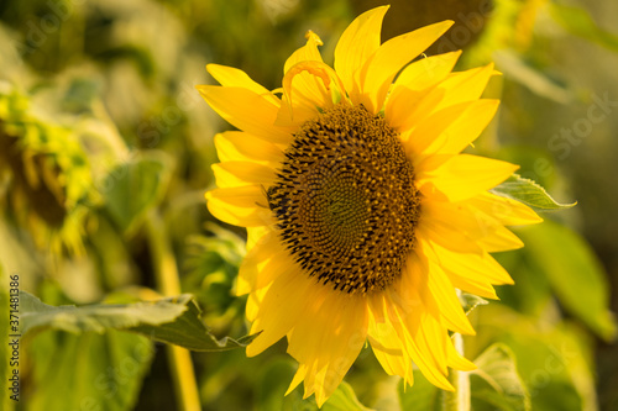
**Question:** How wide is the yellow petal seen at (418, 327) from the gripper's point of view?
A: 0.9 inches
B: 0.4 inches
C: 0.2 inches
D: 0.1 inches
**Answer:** A

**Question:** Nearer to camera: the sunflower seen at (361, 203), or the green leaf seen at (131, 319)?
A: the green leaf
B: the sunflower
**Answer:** A

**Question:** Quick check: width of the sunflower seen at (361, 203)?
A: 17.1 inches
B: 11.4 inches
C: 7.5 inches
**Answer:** C

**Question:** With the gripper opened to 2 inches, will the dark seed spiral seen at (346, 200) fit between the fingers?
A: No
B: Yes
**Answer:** A

